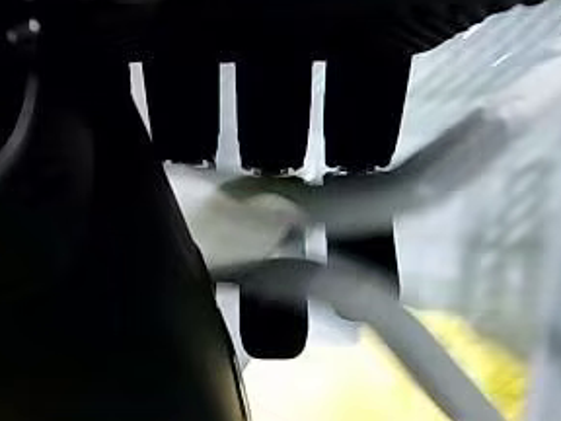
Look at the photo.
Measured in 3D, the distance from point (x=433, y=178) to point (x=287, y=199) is three centimetres.
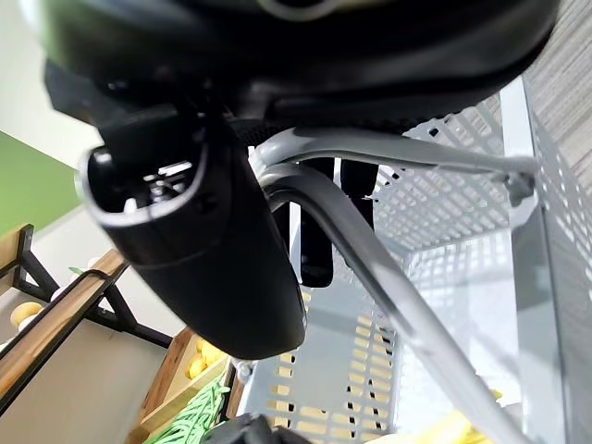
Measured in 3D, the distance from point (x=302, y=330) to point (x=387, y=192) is twenty-eight centimetres.
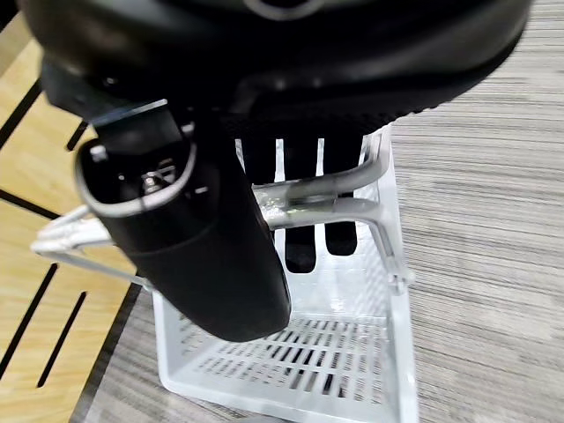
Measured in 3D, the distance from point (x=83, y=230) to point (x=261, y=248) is thirteen centimetres.
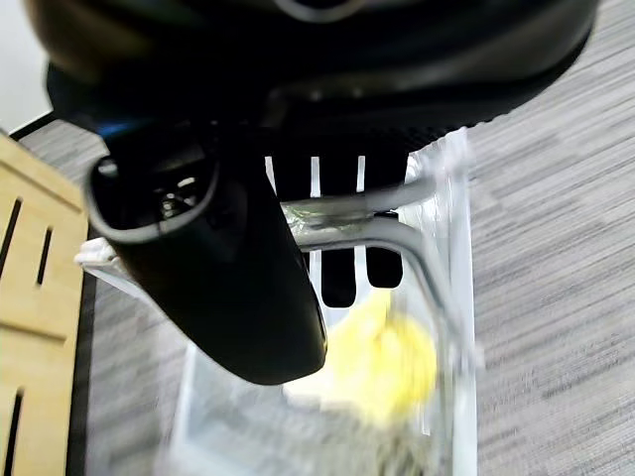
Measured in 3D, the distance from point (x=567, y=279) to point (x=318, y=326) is sixty-nine centimetres.
